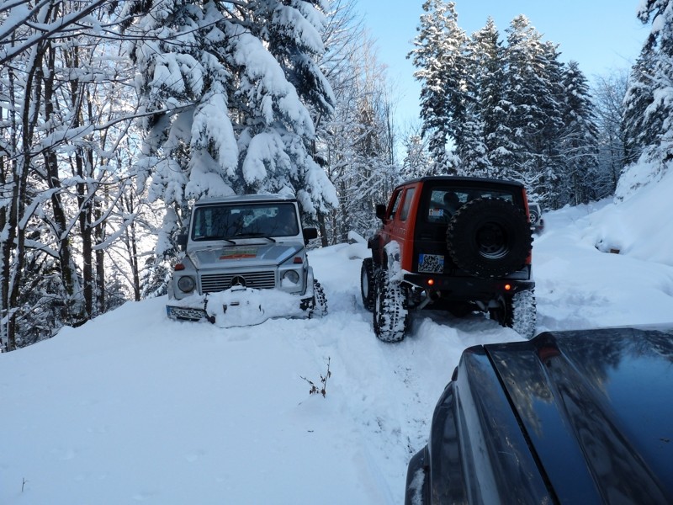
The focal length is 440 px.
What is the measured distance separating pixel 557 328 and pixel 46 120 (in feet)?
39.7

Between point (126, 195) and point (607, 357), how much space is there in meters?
19.0

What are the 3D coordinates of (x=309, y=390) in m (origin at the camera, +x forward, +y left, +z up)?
(3.70, 0.23, -1.17)

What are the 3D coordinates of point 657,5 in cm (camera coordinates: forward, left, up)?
(1561, -1146, 882)

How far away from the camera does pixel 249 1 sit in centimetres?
1155

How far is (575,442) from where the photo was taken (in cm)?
119

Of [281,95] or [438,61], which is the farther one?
[438,61]

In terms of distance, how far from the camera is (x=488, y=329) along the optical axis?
17.7 ft

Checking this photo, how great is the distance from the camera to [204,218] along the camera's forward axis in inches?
276

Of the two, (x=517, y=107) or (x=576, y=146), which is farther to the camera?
(x=576, y=146)

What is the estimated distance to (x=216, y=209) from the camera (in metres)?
7.02

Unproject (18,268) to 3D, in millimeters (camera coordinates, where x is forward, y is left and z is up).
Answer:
(8930, 6504, -318)

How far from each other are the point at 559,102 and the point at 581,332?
40466 mm

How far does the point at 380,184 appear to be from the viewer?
2581 centimetres

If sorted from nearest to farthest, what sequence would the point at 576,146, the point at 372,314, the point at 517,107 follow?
the point at 372,314
the point at 517,107
the point at 576,146

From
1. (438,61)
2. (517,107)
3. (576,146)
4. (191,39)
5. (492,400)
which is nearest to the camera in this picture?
(492,400)

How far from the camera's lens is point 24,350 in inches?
217

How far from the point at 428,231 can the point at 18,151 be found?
7590 mm

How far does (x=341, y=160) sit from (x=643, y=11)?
46.1 feet

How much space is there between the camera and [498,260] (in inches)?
186

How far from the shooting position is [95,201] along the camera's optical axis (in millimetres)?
14125

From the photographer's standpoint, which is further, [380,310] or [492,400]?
[380,310]

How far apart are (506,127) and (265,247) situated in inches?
1099
